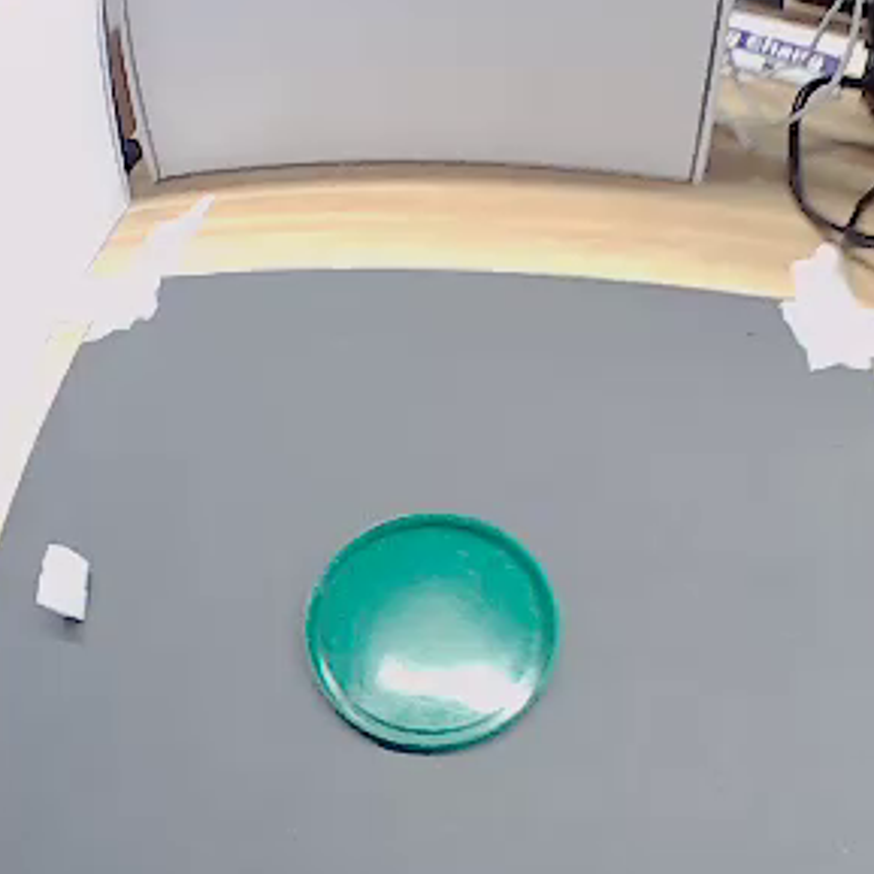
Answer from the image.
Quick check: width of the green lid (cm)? approximately 8.5 centimetres
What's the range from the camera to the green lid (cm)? approximately 29.2 centimetres
